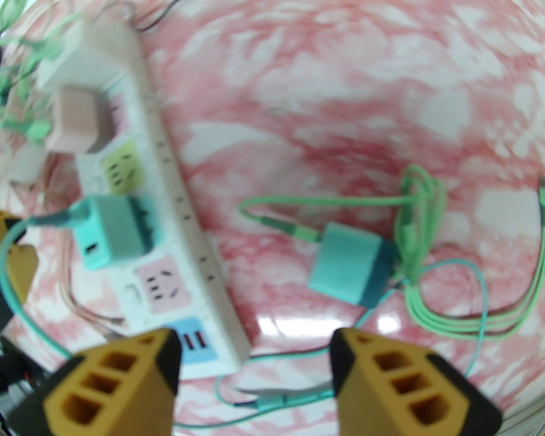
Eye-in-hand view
The range from the camera to pixel (96, 207) is 13.6 cm.
Looking through the camera, the teal plug at (113, 232) is about 14.2 cm away.
The pink plug at (78, 119) lies at roughly 15.2 cm from the camera.
In terms of distance to the camera, between the loose teal adapter at (348, 268) and the power strip at (170, 178) the larger belongs to the power strip.
Taking depth into account, the loose teal adapter at (348, 268) and the pink plug at (78, 119) are 19.0 cm apart.
